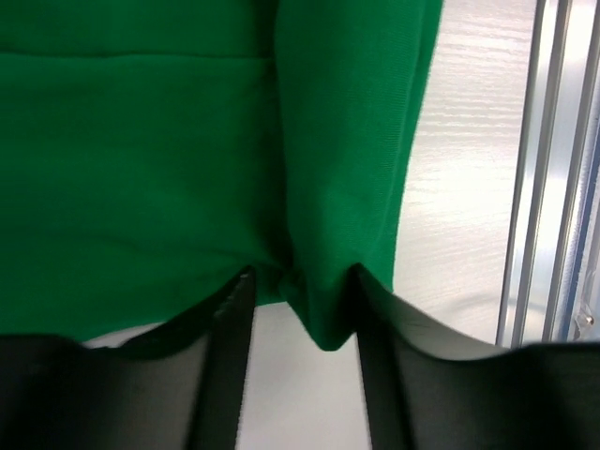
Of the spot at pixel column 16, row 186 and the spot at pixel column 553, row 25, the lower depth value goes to the spot at pixel column 16, row 186.
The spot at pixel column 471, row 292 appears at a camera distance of 0.221 m.
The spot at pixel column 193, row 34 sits 0.132 m from the camera.
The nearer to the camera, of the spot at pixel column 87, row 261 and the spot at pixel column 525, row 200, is the spot at pixel column 87, row 261.
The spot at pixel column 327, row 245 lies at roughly 0.130 m from the camera.
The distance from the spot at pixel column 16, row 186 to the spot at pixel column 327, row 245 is 0.108 m.
